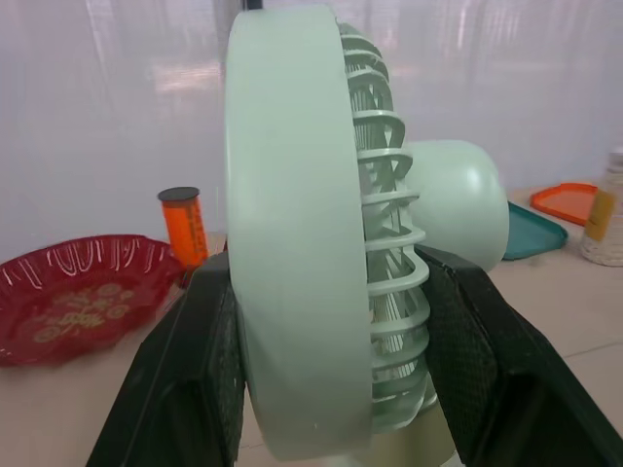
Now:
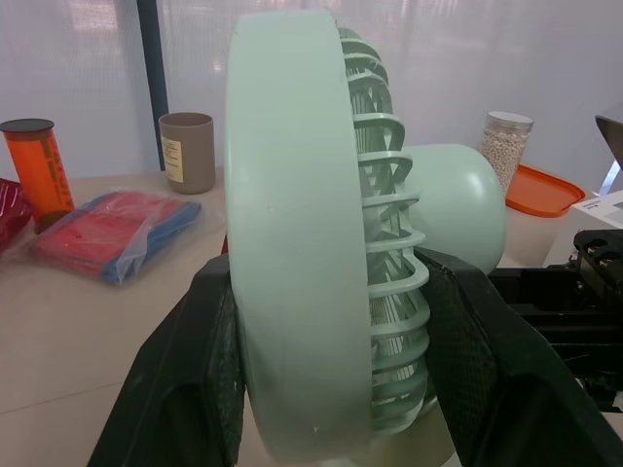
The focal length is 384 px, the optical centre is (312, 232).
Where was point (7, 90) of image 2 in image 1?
[142, 160]
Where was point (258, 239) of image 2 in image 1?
moved
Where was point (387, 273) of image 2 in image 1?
moved
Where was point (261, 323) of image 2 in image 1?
moved
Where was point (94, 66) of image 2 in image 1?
[211, 132]
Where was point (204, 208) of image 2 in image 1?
hidden
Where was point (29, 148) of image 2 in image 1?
[178, 213]
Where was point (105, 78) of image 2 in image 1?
[219, 142]
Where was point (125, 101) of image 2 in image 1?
hidden
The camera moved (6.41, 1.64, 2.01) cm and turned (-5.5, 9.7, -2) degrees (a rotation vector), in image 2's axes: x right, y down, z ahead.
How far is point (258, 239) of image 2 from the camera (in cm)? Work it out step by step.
Match in image 1: it moved, so can't triangulate
Estimated depth ≈ 6.7 cm
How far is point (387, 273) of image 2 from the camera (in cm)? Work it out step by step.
Match in image 1: it moved, so can't triangulate
Estimated depth ≈ 7.9 cm
